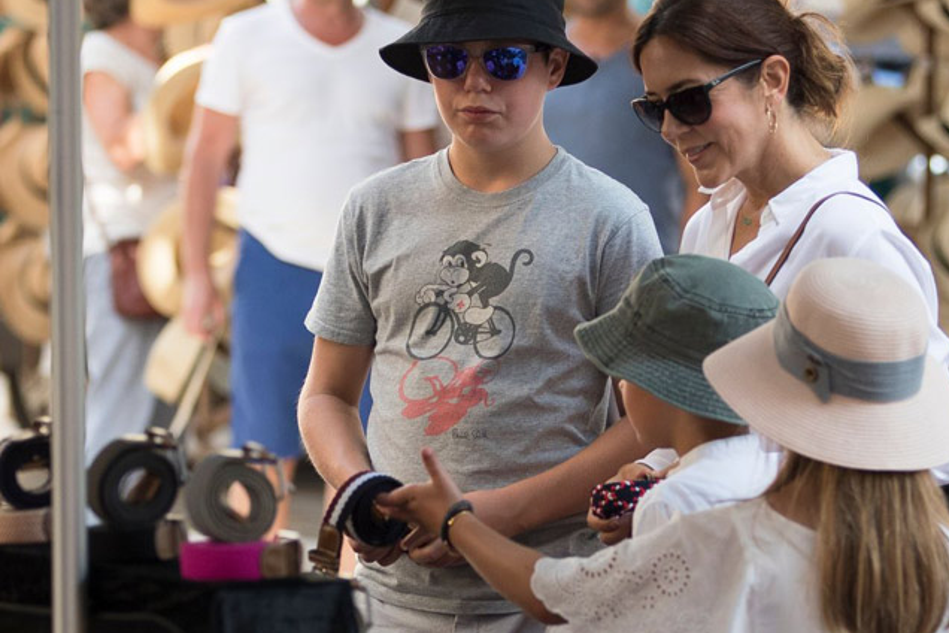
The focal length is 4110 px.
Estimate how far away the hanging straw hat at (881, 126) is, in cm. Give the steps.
Edges: (872, 83), (872, 181)
Actual span ≈ 32.6 cm
Span in the image = 181 - 83 = 98 px
Depth = focal length · actual span / span in the image = 4110 · 32.6 / 98 = 1367.2 cm
